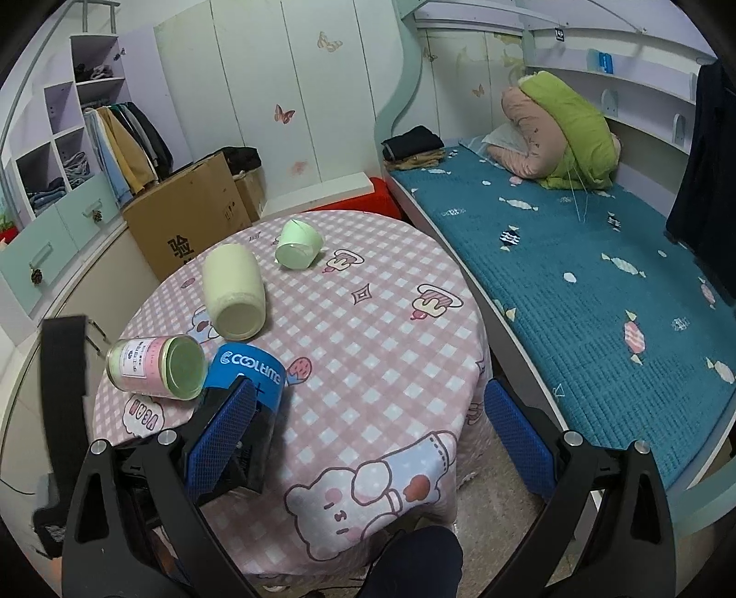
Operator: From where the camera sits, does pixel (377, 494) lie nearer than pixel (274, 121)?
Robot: yes
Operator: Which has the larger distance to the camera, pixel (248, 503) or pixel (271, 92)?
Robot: pixel (271, 92)
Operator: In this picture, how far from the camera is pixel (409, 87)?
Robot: 51.7 inches
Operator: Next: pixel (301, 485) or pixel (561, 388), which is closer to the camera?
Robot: pixel (301, 485)
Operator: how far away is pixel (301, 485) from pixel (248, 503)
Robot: 1.9 inches
